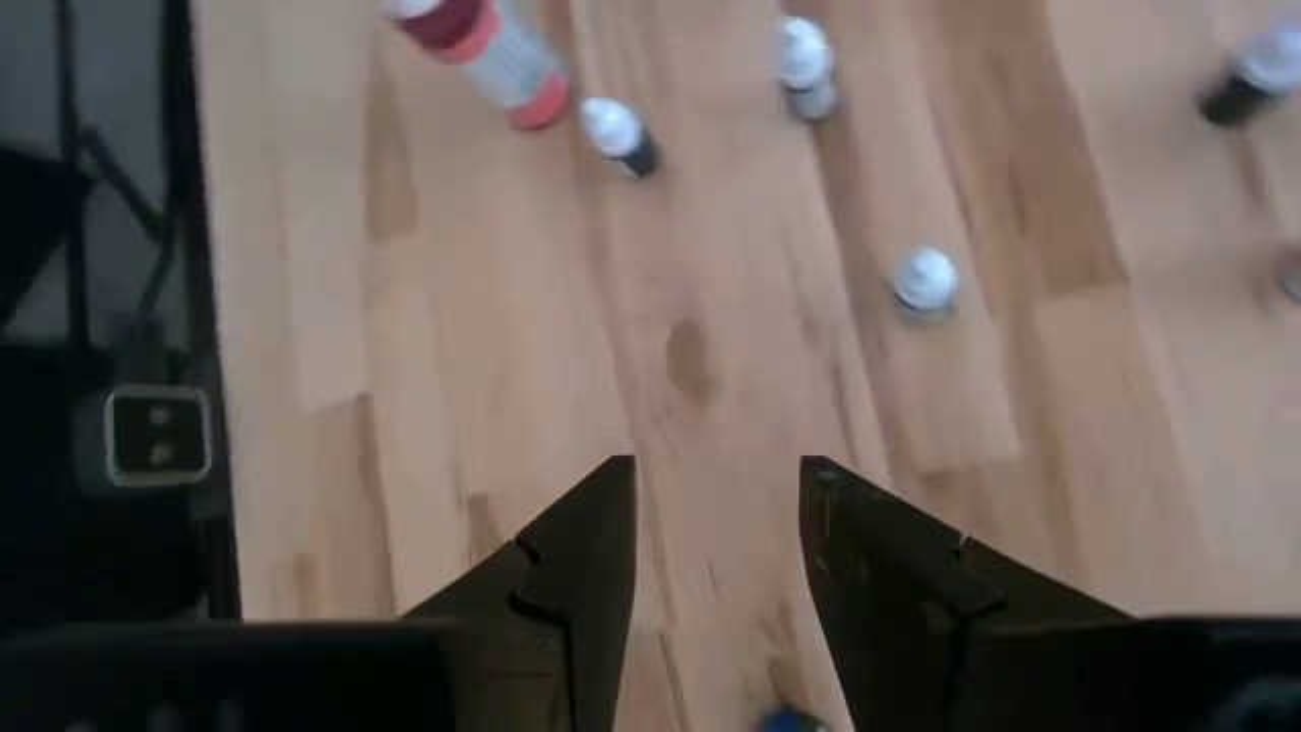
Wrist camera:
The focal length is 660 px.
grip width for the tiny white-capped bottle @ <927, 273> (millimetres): 19
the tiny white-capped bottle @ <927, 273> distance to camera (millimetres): 193
